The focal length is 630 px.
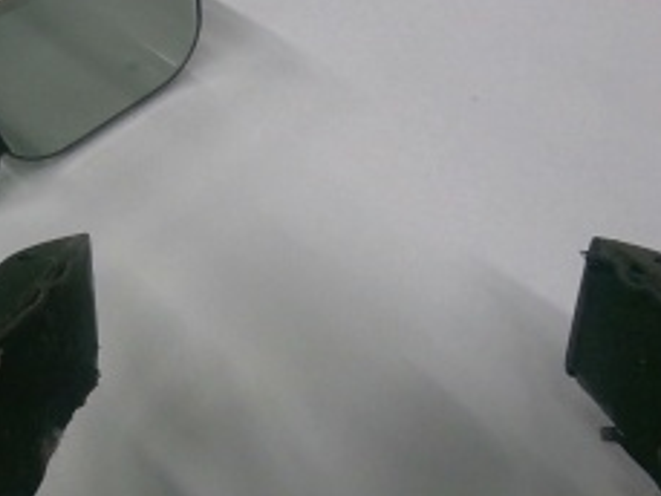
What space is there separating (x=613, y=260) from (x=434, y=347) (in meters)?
0.05

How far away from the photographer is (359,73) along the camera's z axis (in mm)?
174

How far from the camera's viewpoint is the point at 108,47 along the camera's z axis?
13.7 cm

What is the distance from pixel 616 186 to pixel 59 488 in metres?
0.14

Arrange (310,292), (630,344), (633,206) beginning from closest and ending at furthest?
(630,344) < (310,292) < (633,206)

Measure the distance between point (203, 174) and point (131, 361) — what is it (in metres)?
0.05

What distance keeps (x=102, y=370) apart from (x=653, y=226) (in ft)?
0.42

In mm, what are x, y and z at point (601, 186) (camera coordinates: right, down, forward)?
(66, -15, 160)

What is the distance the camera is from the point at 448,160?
0.16 m

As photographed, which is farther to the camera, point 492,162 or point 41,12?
point 492,162

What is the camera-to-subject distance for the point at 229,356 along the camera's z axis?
12.3 cm

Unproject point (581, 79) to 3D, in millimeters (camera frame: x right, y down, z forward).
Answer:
(70, -47, 183)

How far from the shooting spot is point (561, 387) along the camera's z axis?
12.7 cm

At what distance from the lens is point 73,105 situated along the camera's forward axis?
0.14 meters

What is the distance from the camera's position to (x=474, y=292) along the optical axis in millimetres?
138

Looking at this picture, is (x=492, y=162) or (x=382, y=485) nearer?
(x=382, y=485)

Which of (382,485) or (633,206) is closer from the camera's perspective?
(382,485)

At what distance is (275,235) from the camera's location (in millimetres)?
140

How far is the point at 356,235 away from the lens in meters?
0.14

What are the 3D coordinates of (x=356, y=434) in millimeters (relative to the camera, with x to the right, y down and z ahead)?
(5, 35, 117)

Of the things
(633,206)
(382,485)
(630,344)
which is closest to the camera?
(630,344)

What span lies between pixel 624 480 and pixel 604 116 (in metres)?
0.10

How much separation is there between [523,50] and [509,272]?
8.0 centimetres
